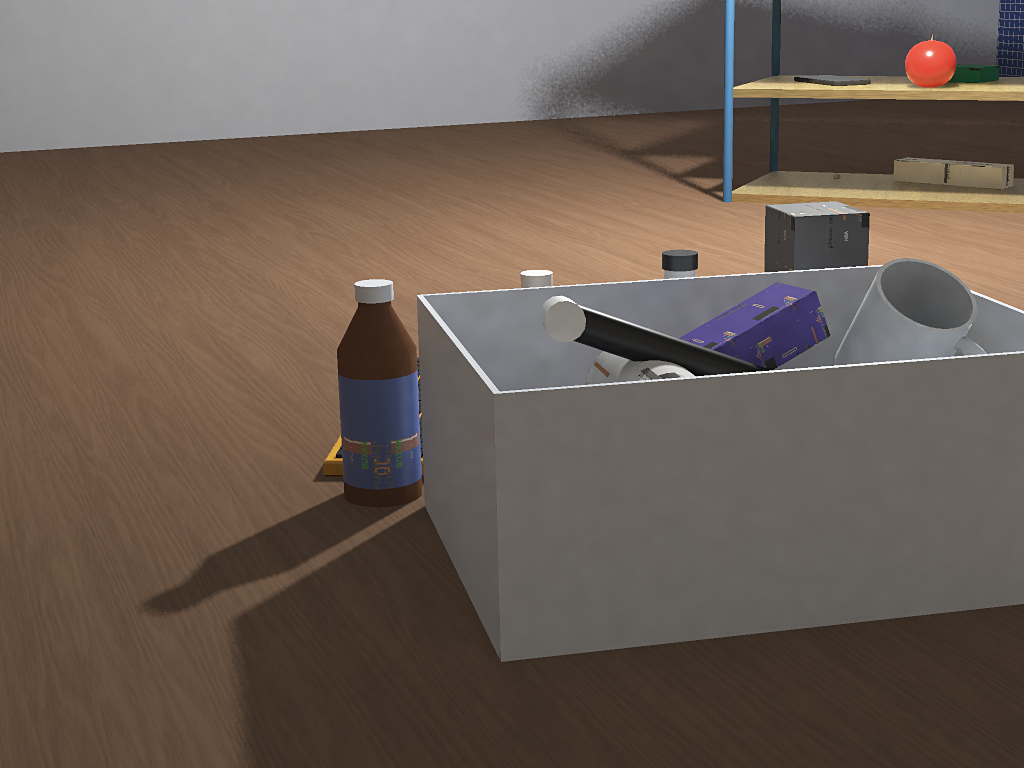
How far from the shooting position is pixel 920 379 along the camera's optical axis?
987 mm

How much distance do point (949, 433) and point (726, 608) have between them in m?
0.178

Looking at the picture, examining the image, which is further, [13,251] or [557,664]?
[13,251]

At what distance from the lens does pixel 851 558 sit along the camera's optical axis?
100.8 cm

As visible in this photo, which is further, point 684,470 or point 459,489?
point 459,489

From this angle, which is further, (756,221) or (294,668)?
(756,221)

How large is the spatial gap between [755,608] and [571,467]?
15.7cm

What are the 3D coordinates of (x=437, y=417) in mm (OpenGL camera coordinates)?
(-54, -24, -1157)

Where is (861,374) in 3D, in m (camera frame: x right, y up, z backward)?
(0.215, 0.006, -0.978)

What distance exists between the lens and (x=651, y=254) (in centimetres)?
230.8

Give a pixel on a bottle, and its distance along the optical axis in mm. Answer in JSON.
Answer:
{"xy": [379, 403], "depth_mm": 1237}

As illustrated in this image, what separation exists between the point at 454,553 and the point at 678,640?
0.199 m

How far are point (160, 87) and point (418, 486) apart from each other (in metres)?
2.890

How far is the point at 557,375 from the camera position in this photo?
1251 millimetres

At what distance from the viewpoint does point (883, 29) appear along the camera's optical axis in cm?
464.1

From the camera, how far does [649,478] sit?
965mm

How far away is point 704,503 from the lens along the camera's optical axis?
977mm

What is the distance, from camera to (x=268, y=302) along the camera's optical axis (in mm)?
2039
